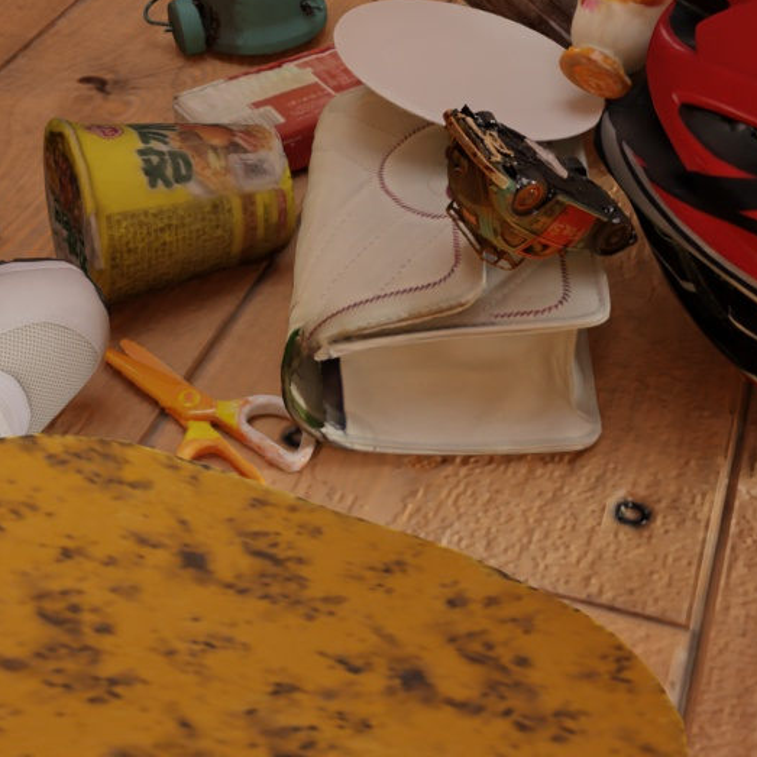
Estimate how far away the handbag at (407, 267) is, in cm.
62.6
